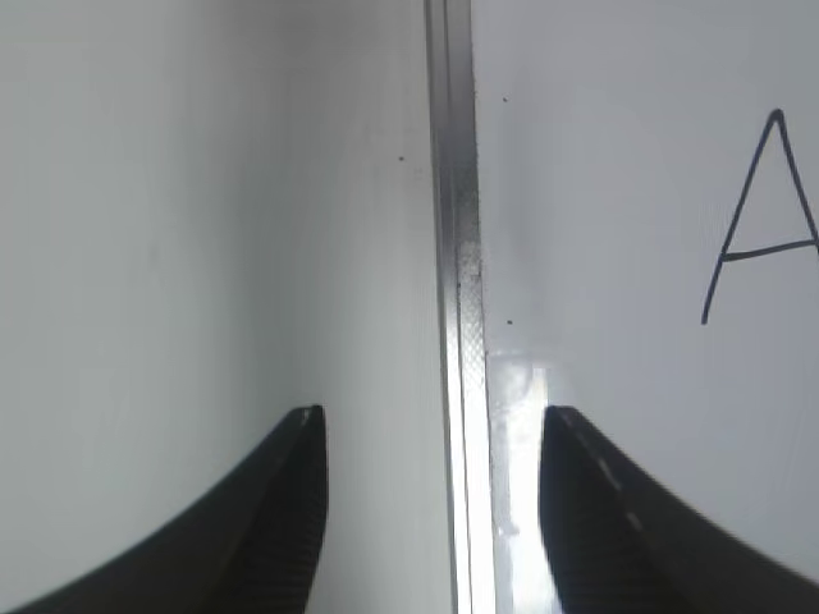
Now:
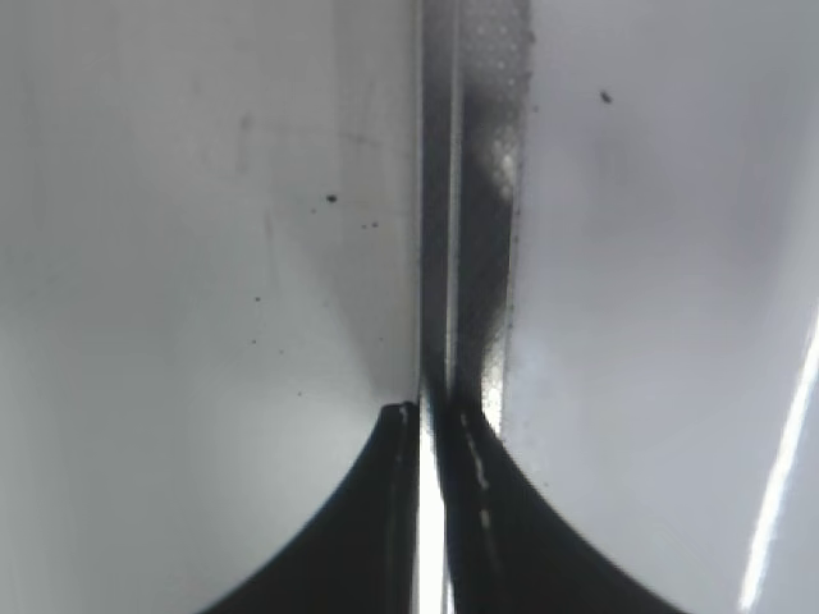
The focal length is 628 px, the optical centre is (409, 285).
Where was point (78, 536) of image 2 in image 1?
[277, 340]
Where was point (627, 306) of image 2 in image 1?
[530, 192]
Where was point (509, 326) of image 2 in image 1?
[480, 204]
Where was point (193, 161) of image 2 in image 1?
[348, 142]
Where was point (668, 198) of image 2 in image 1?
[538, 142]
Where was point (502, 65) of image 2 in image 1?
[466, 95]
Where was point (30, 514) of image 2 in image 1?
[254, 328]
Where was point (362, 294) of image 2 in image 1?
[416, 196]
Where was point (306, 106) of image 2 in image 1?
[393, 117]
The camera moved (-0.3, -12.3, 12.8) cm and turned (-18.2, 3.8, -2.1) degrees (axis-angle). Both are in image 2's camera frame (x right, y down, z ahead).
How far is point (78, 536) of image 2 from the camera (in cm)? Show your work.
Match in image 1: (277, 340)
Lens distortion: small
Corrected for the turn = (277, 340) rotated by (18.2, -3.8, 2.1) degrees = (230, 131)
Disparity in y = 131 − 536 = -405 px
Pixels from centre = 131 − 285 = -154 px
Depth = (focal length × move down − pixels from centre × move ahead) / disparity = (628 × (-12.3) − (-154) × 12.8) / (-405) = (-7724.4 − (-1971.2)) / (-405) = -5753.2 / (-405) = 14.2 cm
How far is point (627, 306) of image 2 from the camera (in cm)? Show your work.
Match in image 1: (530, 192)
Lens distortion: small
Corrected for the turn = (530, 192) rotated by (18.2, -3.8, 2.1) degrees = (505, -23)
Disparity in y = -23 − 306 = -329 px
Pixels from centre = -23 − 285 = -308 px
Depth = (focal length × move down − pixels from centre × move ahead) / disparity = (628 × (-12.3) − (-308) × 12.8) / (-329) = (-7724.4 − (-3942.4)) / (-329) = -3782 / (-329) = 11.5 cm
